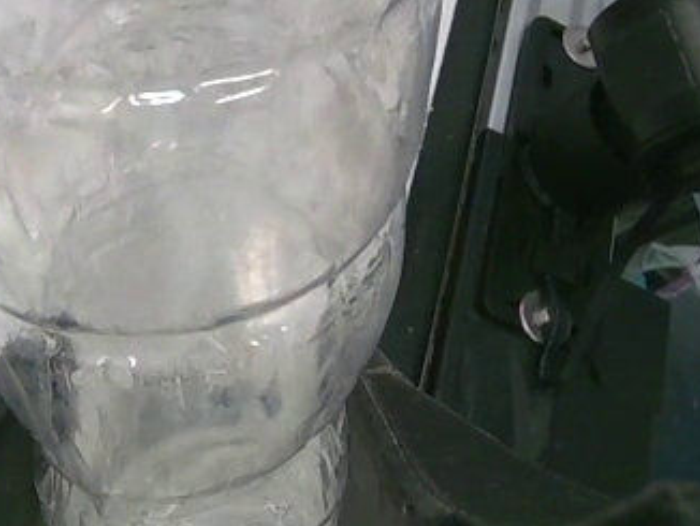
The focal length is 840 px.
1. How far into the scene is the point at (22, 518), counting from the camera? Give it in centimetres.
10.1 centimetres
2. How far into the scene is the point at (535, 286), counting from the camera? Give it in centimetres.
44.9 centimetres
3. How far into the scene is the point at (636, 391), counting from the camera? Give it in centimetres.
45.8 centimetres
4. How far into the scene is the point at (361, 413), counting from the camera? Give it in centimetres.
10.2 centimetres
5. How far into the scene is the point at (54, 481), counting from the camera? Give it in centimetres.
11.3 centimetres
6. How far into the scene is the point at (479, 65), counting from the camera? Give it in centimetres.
49.4 centimetres
